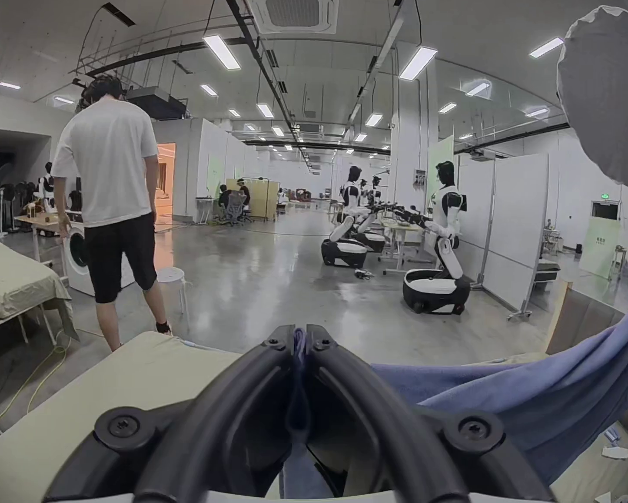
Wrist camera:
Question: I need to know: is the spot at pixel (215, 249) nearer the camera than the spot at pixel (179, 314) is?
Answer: no

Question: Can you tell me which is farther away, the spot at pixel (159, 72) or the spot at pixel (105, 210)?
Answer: the spot at pixel (159, 72)

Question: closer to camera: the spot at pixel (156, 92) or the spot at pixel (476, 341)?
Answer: the spot at pixel (476, 341)

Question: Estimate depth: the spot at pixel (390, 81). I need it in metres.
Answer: 5.33 m

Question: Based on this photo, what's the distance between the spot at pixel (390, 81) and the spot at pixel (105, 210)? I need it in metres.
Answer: 6.90 m

